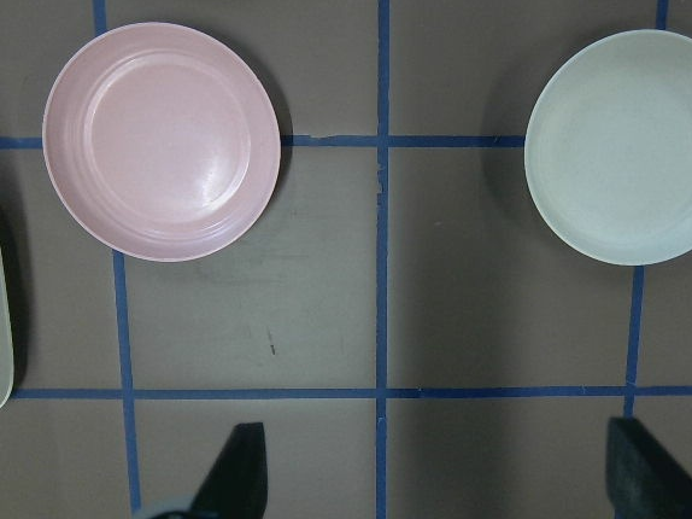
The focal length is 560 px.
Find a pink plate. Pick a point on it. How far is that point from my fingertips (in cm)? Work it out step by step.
Where the fingertips would meet: pixel (432, 432), depth ≈ 16.0 cm
Pink plate: pixel (162, 147), depth ≈ 49.5 cm
Ahead = object depth − fingertip depth = 49.5 − 16.0 = 33.5 cm
Right of the fingertips ≈ -21.3 cm
Down from the fingertips ≈ -13.2 cm
Distance = √(ahead² + right² + down²) = √(33.5² + (-21.3)² + (-13.2)²) = 41.8 cm
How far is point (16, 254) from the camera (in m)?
0.511
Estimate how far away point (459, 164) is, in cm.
50.6
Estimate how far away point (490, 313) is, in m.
0.529
